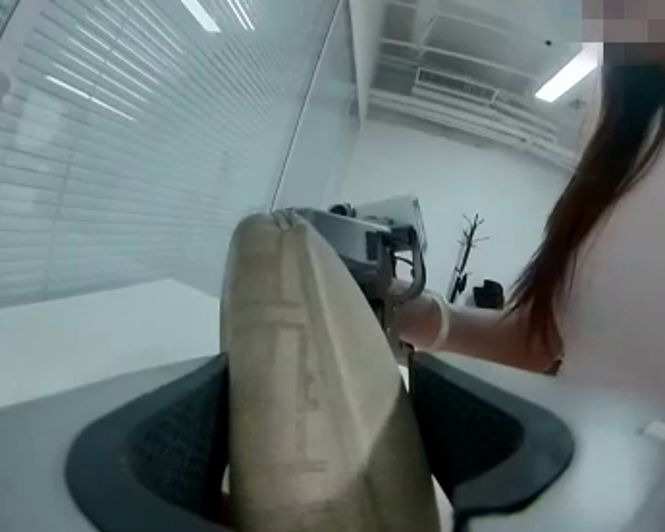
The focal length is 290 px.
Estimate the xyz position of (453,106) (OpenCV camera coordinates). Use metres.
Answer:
(1.560, -1.956, 3.148)

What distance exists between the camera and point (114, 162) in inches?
16.70

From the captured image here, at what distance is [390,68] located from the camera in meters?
3.310

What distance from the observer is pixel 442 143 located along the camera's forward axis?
12.076 feet

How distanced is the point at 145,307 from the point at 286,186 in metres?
1.027

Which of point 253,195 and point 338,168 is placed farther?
point 338,168

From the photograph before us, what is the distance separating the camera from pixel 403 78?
10.908 ft

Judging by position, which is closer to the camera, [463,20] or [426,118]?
[463,20]

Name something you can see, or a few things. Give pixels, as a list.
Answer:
- case [319,480]

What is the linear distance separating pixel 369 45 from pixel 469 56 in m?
1.432

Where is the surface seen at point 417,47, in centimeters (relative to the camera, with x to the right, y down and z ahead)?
(104.4, -255.8, 277.0)

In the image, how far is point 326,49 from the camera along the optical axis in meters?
1.262

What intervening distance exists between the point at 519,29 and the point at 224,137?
10.622 feet

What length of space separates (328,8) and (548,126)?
354.6 cm

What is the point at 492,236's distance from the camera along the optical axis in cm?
370.3

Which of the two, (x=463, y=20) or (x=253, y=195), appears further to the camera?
(x=463, y=20)

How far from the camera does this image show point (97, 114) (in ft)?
1.135

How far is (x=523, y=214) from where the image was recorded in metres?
3.643
